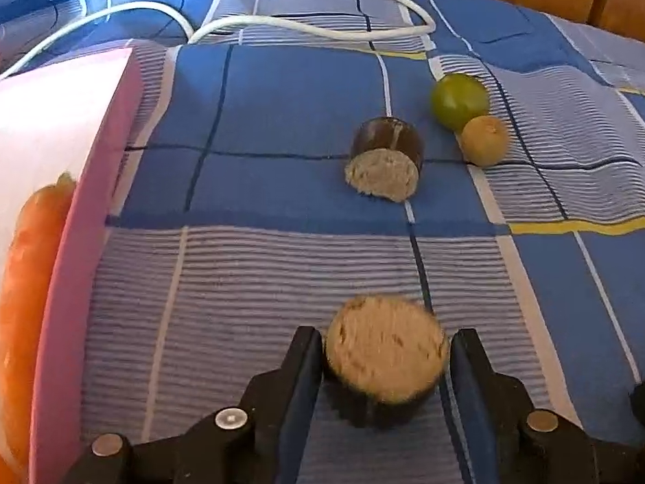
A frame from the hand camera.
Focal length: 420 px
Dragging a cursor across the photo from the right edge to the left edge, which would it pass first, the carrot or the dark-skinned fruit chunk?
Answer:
The dark-skinned fruit chunk
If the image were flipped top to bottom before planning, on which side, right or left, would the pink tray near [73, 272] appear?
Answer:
Left
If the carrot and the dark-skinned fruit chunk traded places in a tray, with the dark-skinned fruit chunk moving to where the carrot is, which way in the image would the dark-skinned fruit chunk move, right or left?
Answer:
Left
